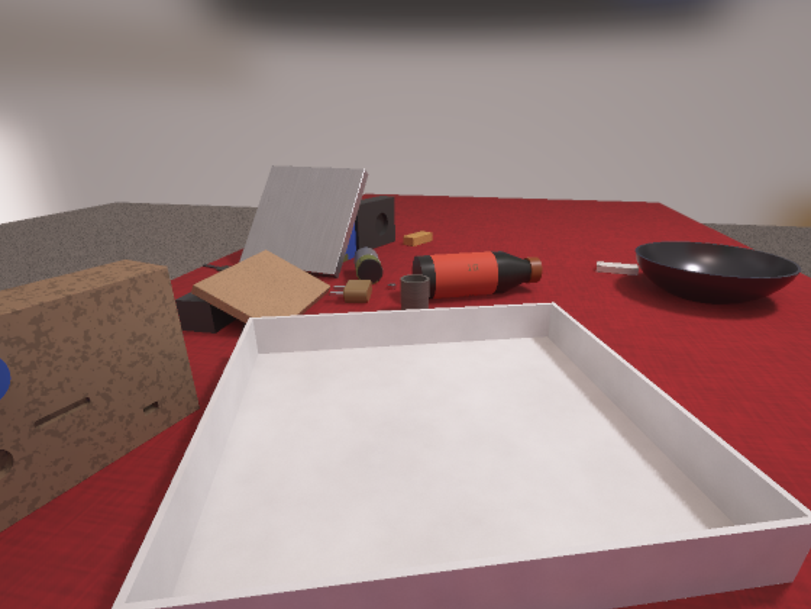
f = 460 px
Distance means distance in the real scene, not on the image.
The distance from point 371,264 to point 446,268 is 4 inches.
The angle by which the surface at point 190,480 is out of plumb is 0 deg.
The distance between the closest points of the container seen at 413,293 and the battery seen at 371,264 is 4 inches.
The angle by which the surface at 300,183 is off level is 51 deg.
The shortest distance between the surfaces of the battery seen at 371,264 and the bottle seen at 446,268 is 2 inches.
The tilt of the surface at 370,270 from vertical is 0 deg.
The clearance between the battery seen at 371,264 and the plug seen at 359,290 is 1 inch.
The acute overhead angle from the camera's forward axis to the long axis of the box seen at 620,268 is 70 deg.
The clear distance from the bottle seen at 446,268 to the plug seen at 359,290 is 2 inches.
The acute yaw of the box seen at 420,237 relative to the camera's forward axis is 38 deg.
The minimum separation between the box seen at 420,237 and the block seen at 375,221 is 1 inch.
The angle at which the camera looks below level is 20 deg.
